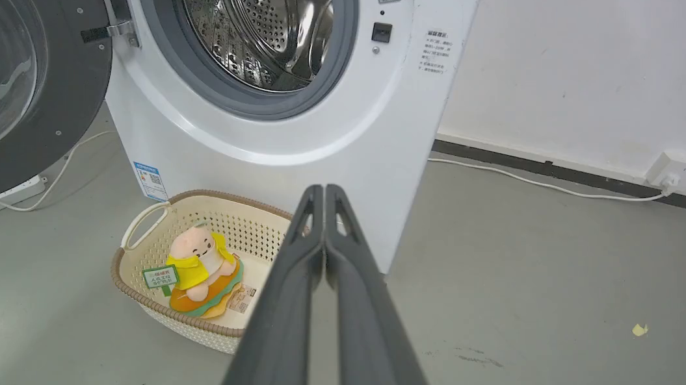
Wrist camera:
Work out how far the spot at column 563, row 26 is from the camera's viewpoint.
About 75.9 cm.
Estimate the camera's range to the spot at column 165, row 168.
About 64.5 cm.
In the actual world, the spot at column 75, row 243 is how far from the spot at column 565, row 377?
About 101.3 cm.
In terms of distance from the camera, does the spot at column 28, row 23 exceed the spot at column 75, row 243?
Nope.
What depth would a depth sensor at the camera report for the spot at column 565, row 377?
About 58.4 cm.
